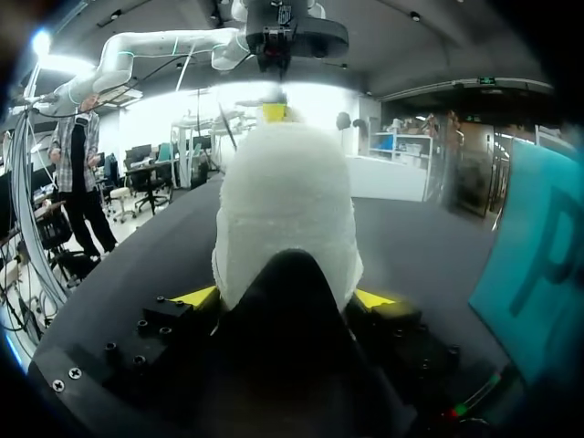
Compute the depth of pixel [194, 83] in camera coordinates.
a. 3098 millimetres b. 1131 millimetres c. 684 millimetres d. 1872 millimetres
a
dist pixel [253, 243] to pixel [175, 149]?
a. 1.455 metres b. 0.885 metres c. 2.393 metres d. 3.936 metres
c
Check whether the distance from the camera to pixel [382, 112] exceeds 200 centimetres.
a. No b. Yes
b
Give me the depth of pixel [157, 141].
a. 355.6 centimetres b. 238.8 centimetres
a
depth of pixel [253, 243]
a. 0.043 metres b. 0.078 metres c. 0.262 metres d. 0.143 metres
b
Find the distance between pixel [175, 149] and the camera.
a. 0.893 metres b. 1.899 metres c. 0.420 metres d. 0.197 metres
b
